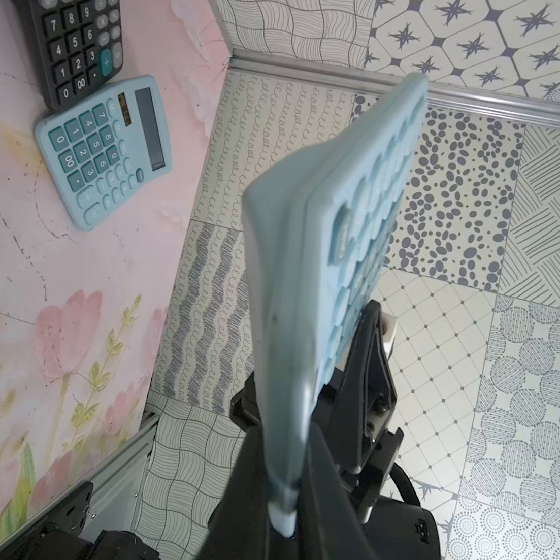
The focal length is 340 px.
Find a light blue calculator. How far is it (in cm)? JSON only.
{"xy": [103, 142], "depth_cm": 36.1}
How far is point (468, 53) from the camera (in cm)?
57.7
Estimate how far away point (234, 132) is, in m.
0.750
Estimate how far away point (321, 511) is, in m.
0.065
